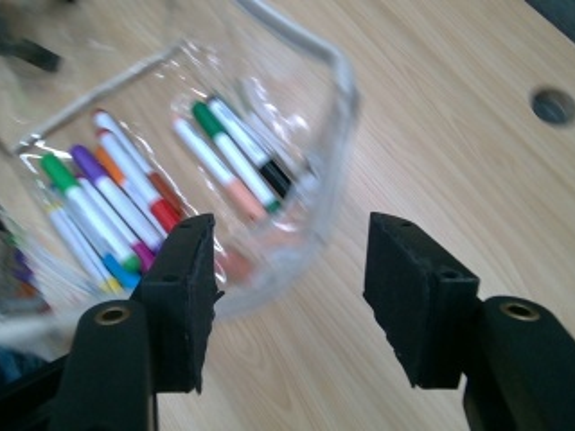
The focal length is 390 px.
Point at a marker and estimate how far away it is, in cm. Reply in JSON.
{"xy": [236, 191], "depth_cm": 34.8}
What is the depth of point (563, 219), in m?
0.362
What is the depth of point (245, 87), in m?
0.400
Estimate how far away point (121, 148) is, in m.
0.356
